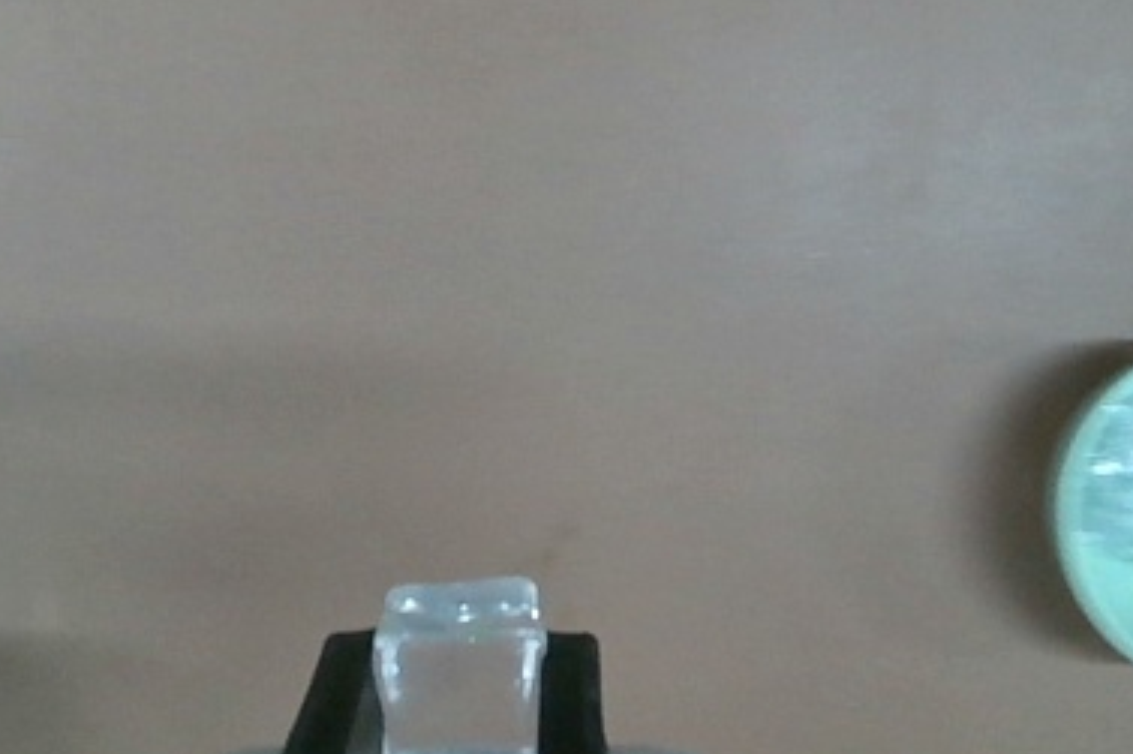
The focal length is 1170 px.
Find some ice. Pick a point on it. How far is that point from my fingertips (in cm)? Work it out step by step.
Where the fingertips would meet: at (459, 698), depth ≈ 16.4 cm
Ice: at (458, 644), depth ≈ 14.8 cm
Forward = object depth − fingertip depth = 14.8 − 16.4 = -1.6 cm
Right of the fingertips ≈ 0.1 cm
Down from the fingertips ≈ -1.3 cm
Straight-line distance = √(forward² + right² + down²) = √((-1.6)² + 0.1² + (-1.3)²) = 2.1 cm
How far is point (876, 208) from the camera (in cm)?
48.7
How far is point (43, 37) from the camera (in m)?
0.495
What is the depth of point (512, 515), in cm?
49.3
